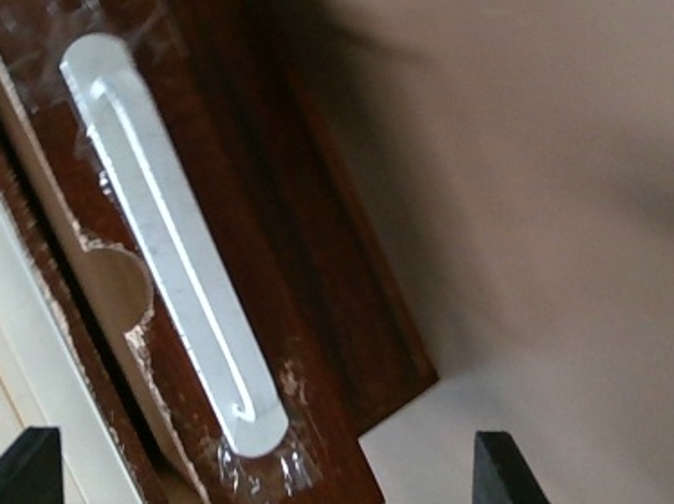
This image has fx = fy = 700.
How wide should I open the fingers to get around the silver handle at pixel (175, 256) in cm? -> approximately 3.1cm
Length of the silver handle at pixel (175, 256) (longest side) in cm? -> approximately 22.3cm
